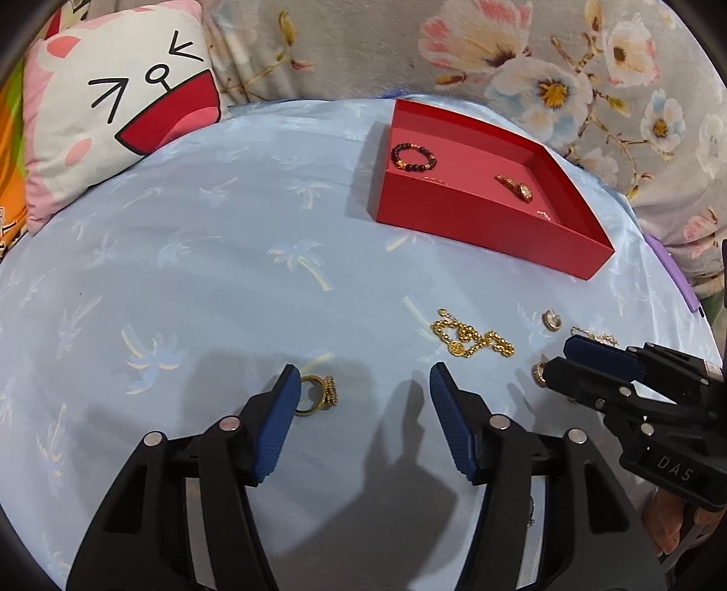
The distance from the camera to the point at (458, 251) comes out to 214mm.
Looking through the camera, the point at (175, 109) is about 256mm away.
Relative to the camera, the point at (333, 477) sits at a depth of 98mm.
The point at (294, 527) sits 81mm from the camera.
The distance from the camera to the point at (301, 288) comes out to 163mm.
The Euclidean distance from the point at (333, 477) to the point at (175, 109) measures 445mm.
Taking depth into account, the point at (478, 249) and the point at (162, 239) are 257mm apart.
